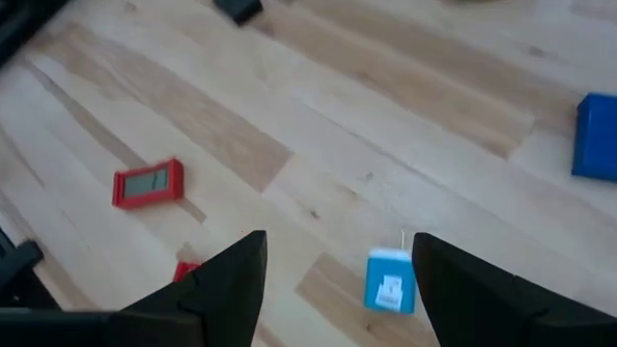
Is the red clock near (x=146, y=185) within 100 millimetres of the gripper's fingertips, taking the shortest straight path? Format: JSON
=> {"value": false}
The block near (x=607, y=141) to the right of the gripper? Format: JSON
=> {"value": true}
